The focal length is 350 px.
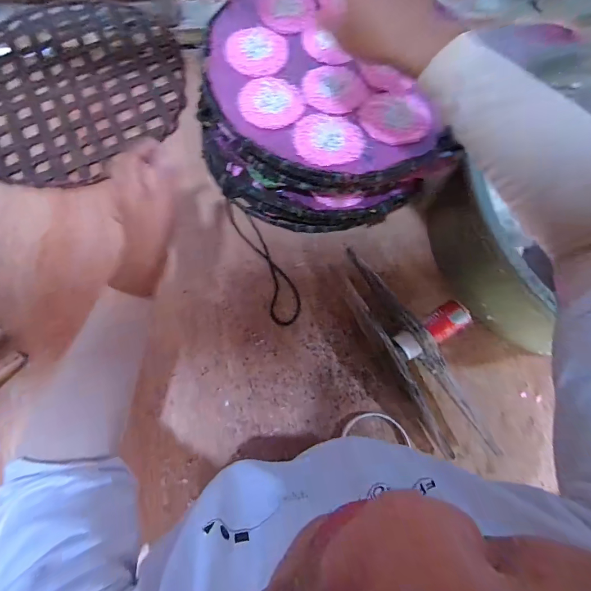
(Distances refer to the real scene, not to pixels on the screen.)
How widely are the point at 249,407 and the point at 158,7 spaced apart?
708 millimetres

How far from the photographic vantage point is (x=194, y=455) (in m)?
0.436

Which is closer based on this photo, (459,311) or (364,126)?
(364,126)

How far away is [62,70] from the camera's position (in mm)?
533

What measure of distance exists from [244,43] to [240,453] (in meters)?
0.526

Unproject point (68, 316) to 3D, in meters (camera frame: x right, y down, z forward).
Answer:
(-0.326, 0.029, 0.471)

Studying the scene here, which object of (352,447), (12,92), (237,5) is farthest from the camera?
(12,92)

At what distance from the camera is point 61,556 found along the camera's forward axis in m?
0.228

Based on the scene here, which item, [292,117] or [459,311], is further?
[459,311]

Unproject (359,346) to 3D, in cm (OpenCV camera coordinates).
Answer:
(8.2, 6.5, 49.0)

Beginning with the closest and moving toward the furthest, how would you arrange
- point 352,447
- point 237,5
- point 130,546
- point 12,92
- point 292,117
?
point 130,546
point 352,447
point 292,117
point 237,5
point 12,92

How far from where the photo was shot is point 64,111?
0.509 meters

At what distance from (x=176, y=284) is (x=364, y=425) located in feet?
1.013

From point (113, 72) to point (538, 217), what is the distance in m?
0.649

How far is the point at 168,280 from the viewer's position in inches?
18.57

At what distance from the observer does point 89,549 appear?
9.53 inches

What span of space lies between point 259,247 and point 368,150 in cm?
19.6

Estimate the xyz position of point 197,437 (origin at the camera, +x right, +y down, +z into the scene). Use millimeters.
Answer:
(-125, 172, 441)

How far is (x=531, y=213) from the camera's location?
279mm

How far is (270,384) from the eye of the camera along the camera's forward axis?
0.467 metres

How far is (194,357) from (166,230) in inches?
7.79

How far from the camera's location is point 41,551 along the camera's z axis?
8.92 inches

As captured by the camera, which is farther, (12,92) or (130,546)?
(12,92)
